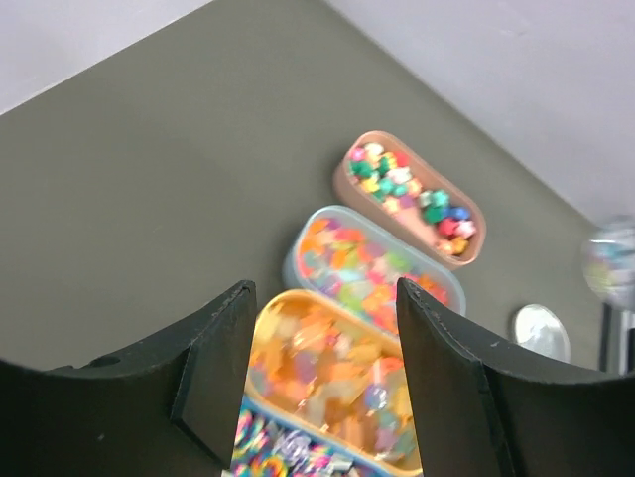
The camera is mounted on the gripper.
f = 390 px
How far is the surface at (444,453) from me, looking through this camera? Tell me briefly.

8.9cm.

How far is the surface at (209,47) from me, looking through this camera? Tell me briefly.

47.3cm.

How far is the surface at (321,445) from me, looking through this camera? Tell me briefly.

30.6cm.

How far is the surface at (34,133) from me, looking through this camera? Tell me briefly.

34.6cm.

How far is the surface at (567,293) from me, looking through this camera? Tell me briefly.

55.2cm.

